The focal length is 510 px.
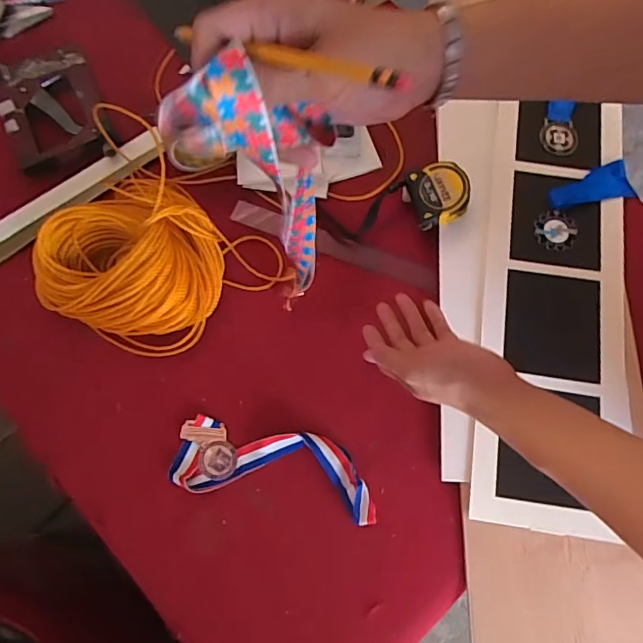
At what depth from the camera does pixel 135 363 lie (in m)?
0.550

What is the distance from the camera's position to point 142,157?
623 millimetres

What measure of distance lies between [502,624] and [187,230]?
1.650 feet

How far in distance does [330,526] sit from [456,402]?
185mm

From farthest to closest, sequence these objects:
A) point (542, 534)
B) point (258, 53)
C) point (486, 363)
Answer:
point (542, 534)
point (486, 363)
point (258, 53)

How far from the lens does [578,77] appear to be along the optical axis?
0.310 m

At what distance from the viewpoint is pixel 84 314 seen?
547mm

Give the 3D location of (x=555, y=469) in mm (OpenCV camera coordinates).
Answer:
(169, 106, 364)

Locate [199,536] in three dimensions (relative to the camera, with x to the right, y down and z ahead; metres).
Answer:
(-0.121, 0.214, 0.505)

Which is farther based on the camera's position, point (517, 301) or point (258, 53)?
point (517, 301)

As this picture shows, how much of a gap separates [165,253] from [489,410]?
344 millimetres

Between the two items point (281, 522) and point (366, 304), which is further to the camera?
point (366, 304)

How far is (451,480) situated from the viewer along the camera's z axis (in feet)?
1.671

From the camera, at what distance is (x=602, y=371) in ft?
1.768

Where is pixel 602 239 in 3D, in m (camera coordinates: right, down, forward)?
(0.328, -0.096, 0.593)

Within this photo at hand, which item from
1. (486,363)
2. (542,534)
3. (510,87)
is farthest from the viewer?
(542,534)

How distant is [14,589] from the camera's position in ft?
1.927

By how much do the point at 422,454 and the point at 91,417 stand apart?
1.134 feet

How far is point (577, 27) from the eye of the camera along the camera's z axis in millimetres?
289

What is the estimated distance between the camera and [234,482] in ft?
1.704

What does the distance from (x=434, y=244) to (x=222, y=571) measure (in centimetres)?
41.3

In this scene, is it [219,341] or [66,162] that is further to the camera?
[66,162]

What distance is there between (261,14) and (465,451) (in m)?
0.427
